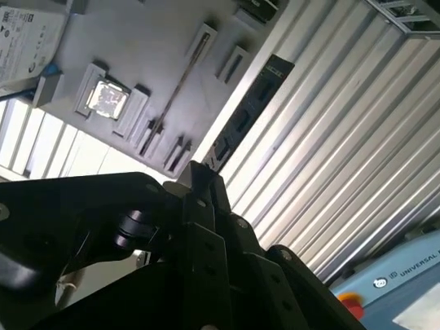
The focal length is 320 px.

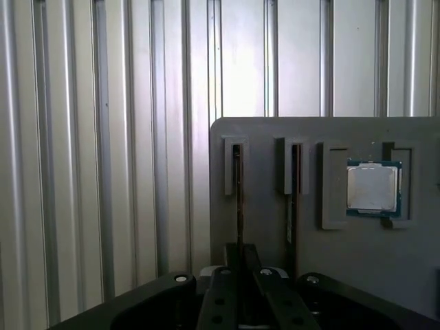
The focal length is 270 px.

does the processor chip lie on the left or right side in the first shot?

left

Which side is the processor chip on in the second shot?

right

